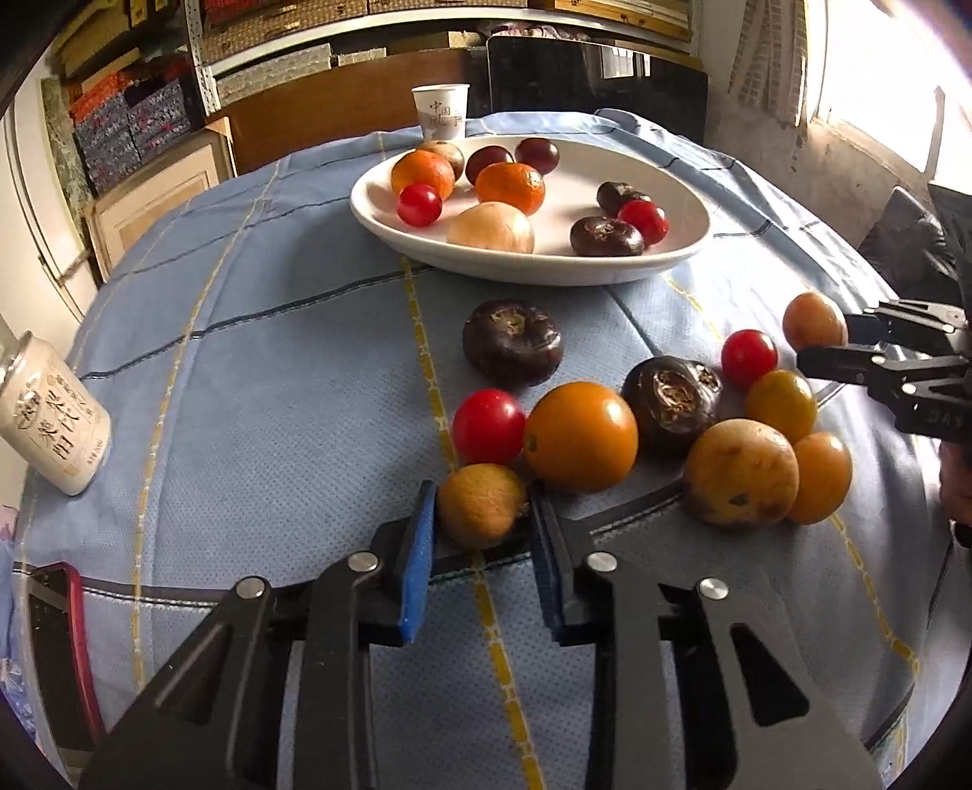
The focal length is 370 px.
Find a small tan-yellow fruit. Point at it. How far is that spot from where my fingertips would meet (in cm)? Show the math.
Where the fingertips would meet: at (480, 498), depth ≈ 13.1 cm
Small tan-yellow fruit: at (479, 505), depth ≈ 10.6 cm
Forward = object depth - fingertip depth = 10.6 - 13.1 = -2.5 cm
Right of the fingertips ≈ 0.0 cm
Down from the fingertips ≈ -0.4 cm
Total distance = sqrt(forward^2 + right^2 + down^2) = sqrt((-2.5)^2 + 0.0^2 + (-0.4)^2) = 2.5 cm
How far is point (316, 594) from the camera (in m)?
0.062
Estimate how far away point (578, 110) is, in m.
0.984
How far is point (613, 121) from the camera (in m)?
0.498
